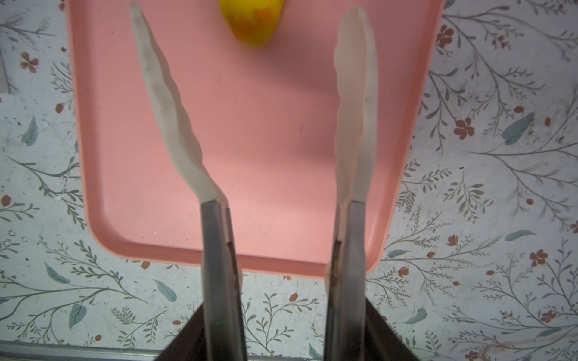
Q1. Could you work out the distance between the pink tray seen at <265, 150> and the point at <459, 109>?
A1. 17.5 centimetres.

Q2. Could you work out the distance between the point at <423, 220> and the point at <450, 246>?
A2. 4.3 centimetres.

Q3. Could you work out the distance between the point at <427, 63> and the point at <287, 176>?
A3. 13.9 centimetres.

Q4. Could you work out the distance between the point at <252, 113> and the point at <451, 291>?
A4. 27.0 centimetres.

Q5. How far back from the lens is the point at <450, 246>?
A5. 20.7 centimetres.

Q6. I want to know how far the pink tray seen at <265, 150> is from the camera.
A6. 17.8 centimetres.

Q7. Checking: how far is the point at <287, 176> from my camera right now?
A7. 18.3 centimetres.

